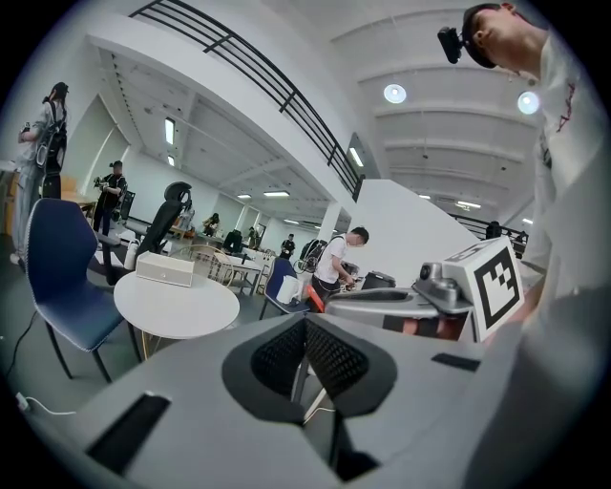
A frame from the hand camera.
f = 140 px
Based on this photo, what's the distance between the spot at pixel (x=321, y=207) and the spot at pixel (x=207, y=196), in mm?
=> 4622 mm
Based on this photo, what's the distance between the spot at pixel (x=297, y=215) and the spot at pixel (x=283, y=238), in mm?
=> 1154 mm
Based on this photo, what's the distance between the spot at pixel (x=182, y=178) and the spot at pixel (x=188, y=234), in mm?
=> 2209 mm
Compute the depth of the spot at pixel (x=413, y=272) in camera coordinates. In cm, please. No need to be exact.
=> 283 cm
